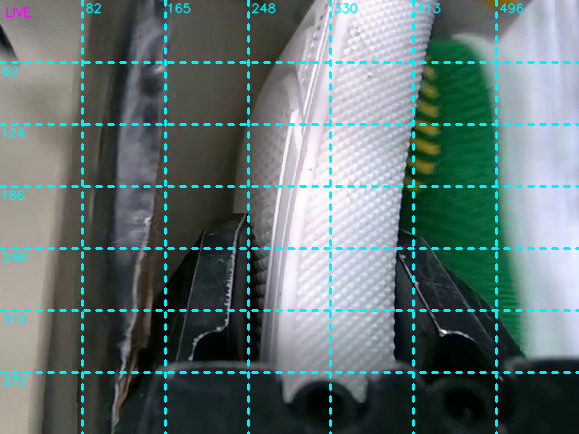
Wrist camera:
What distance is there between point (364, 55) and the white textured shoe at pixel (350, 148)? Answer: Around 1.8 cm.
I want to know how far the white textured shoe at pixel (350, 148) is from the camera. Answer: I'd estimate 7.2 cm.
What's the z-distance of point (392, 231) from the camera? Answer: I'd estimate 7.1 cm.
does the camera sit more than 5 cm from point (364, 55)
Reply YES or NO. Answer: YES
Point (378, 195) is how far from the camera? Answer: Somewhere near 7.2 cm.
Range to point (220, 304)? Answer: Somewhere near 6.1 cm.
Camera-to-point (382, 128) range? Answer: Close to 7.5 cm.
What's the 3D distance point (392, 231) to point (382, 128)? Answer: Best guess: 1.8 cm.
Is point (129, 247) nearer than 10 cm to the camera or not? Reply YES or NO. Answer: YES
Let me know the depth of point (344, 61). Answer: Looks like 7.5 cm.
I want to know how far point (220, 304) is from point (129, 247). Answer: Roughly 1.6 cm in a straight line.
